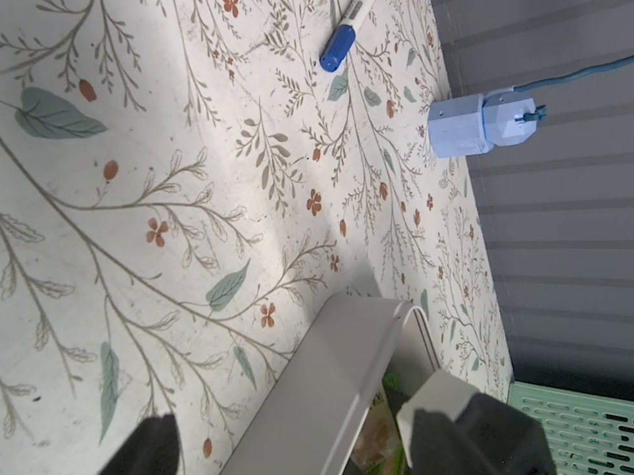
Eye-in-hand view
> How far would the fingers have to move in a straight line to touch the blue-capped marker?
30.6 cm
